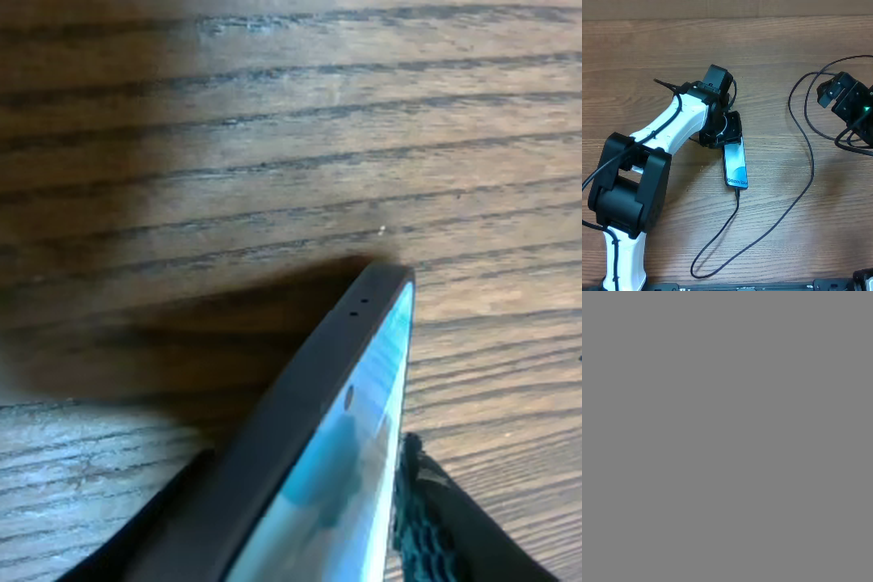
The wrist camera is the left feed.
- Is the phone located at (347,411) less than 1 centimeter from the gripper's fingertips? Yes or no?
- No.
